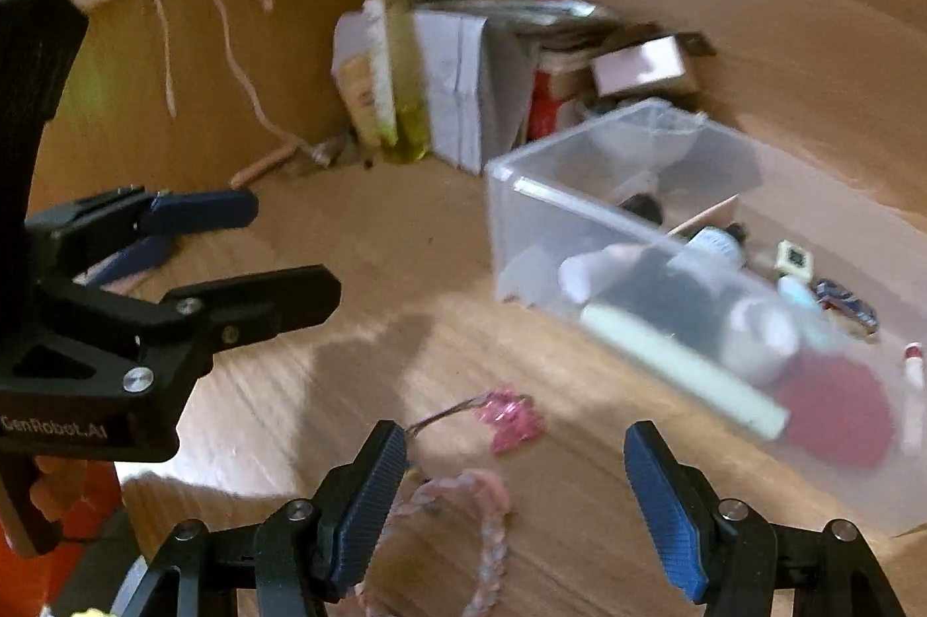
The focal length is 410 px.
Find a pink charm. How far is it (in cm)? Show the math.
Position in the image: (510, 412)
Endpoints: (490, 425), (533, 406)
Span in pixels = sqrt((533 - 490)^2 + (425 - 406)^2) = 47 px
Physical span: about 2.0 cm
Distance = focal length * physical span / span in pixels = 410 * 2.0 / 47 = 17.4 cm
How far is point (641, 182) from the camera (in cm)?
27.0
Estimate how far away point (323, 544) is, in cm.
6.4
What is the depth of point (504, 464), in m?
0.16
